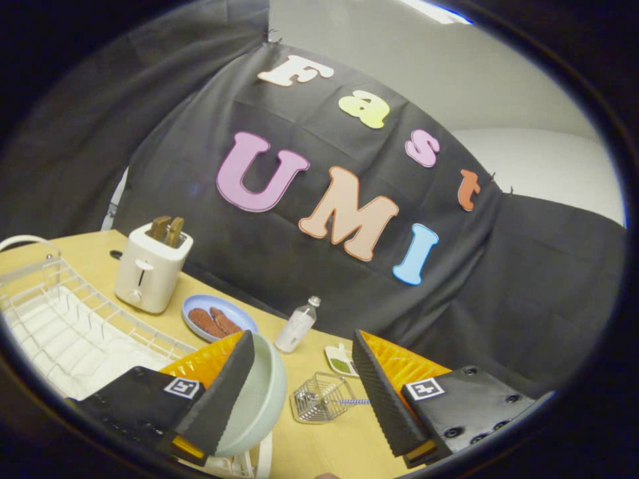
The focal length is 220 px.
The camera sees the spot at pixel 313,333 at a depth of 68.6 cm.
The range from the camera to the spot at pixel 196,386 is 5.6 cm.
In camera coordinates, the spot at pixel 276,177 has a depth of 80.0 cm.
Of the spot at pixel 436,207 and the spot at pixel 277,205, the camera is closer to the spot at pixel 277,205.
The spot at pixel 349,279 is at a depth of 87.7 cm.
